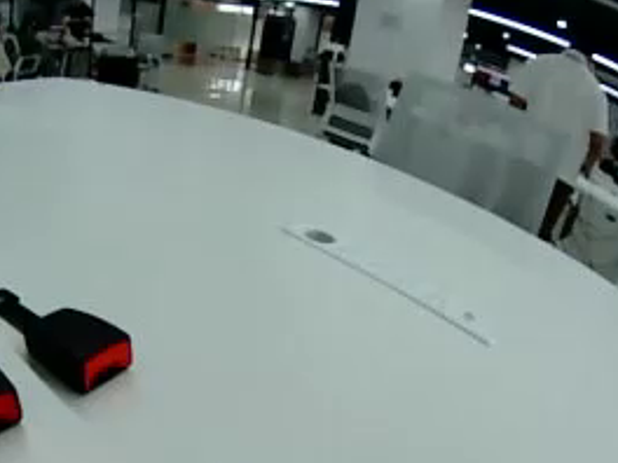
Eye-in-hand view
Determine whether the spot at pixel x=312, y=260 is located at a distance greater than 11 inches from the camera.
yes
Let me know the depth of the spot at pixel x=408, y=251.
approximately 22.0 inches
From the camera's point of view, is the spot at pixel x=488, y=162 more than 30 inches away?
yes
Is the spot at pixel x=530, y=125 further away from the camera than the spot at pixel x=45, y=450?
yes
Along the viewing direction, how far away is the spot at pixel x=71, y=267?
approximately 14.0 inches
In this picture, how far from the camera is the spot at pixel x=518, y=405?
approximately 14.7 inches
Determine the distance from the spot at pixel x=408, y=251 to the spot at pixel x=45, y=450.
approximately 17.2 inches
